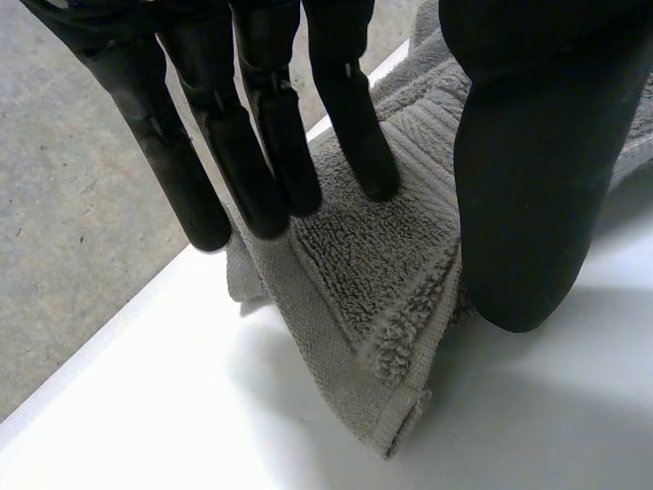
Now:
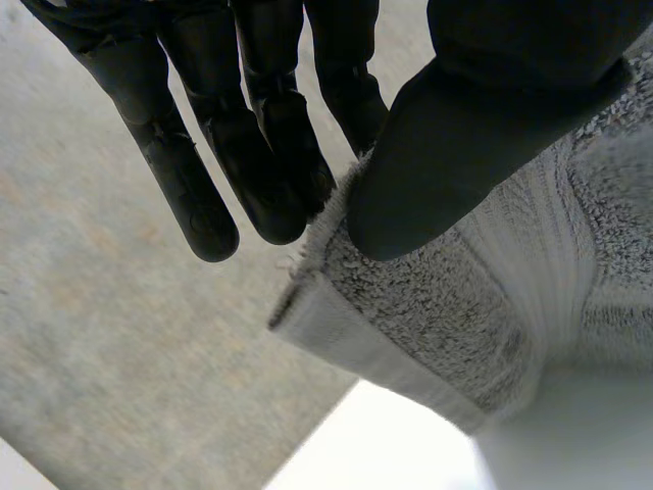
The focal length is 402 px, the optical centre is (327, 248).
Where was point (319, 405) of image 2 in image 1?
[105, 302]
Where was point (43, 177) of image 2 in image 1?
out of view
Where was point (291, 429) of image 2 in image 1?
[64, 331]
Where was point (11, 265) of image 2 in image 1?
out of view
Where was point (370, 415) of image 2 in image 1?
[158, 300]
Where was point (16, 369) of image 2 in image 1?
out of view
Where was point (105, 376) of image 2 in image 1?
out of view
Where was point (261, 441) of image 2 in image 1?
[18, 347]
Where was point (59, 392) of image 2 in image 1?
out of view
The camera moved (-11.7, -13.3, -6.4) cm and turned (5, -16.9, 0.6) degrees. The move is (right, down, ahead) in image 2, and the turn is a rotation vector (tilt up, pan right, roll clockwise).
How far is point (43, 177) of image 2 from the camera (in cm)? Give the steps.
Match in image 1: out of view, so can't triangulate
Estimated depth ≈ 57.6 cm
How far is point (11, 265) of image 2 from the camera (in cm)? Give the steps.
Match in image 1: out of view, so can't triangulate
Estimated depth ≈ 55.6 cm
